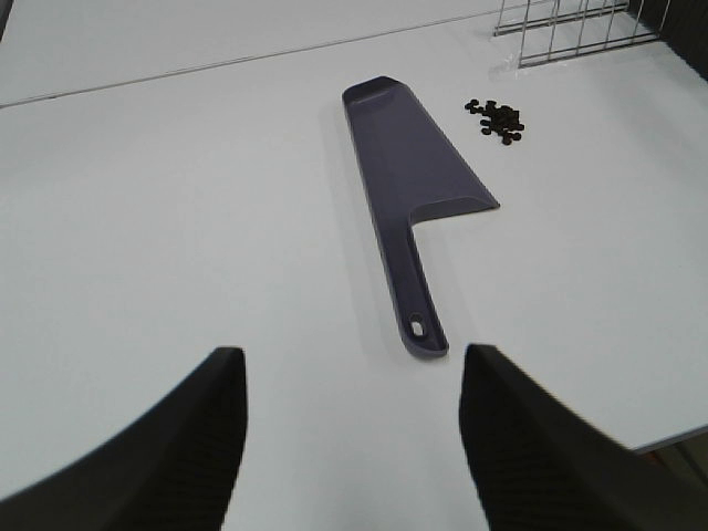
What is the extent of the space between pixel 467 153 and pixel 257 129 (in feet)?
0.753

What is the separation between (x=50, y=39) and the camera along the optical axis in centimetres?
76.5

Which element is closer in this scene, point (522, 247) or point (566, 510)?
point (566, 510)

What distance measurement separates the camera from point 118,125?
623 millimetres

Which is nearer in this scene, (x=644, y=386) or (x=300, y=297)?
(x=644, y=386)

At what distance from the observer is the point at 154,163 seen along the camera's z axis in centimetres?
57.5

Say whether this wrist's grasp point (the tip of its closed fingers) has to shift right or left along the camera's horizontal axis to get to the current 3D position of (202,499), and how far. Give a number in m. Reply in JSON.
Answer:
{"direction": "left", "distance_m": 0.024}

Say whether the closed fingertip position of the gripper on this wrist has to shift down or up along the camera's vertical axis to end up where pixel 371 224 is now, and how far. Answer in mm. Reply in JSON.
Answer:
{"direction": "up", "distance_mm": 48}

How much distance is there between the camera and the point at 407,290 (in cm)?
44.4

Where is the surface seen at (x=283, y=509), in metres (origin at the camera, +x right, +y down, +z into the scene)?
(-0.043, 0.167, 0.343)

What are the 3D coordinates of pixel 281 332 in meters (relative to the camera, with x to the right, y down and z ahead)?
(-0.055, 0.072, 0.429)

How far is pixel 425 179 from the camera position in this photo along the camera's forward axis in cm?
52.9

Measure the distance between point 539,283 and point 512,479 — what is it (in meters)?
0.376

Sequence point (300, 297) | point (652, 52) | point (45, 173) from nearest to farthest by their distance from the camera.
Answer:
point (300, 297) → point (45, 173) → point (652, 52)

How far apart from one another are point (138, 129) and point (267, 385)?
0.362 metres

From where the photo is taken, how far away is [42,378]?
415mm

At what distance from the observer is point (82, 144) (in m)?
0.603

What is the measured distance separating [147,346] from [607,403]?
1.112 ft

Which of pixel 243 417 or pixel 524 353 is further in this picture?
pixel 524 353

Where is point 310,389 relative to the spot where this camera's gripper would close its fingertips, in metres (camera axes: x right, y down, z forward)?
(-0.030, 0.076, 0.274)

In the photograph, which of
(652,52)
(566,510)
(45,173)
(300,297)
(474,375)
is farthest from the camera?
(652,52)

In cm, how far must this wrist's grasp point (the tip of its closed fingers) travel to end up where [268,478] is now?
27.1

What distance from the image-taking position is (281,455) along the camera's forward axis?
0.365 metres

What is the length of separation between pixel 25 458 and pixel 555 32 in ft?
2.337

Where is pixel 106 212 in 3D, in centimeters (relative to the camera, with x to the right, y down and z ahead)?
(-23.6, -2.7, 53.0)

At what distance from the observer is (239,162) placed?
22.43 inches

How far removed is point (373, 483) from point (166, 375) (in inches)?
6.78
